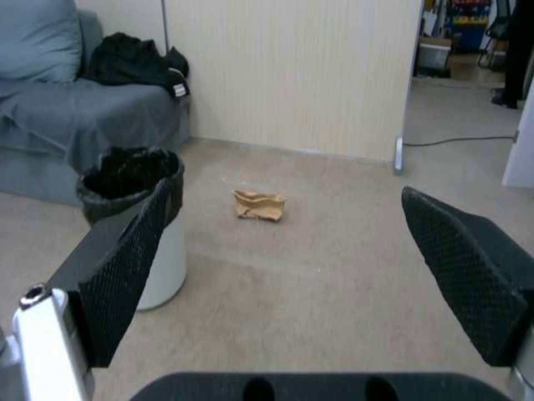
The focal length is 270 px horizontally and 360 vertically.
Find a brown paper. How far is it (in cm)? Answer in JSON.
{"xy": [253, 205], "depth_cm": 102.2}
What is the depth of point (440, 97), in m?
2.685
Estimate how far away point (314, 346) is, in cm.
62.0
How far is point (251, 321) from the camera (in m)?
0.674
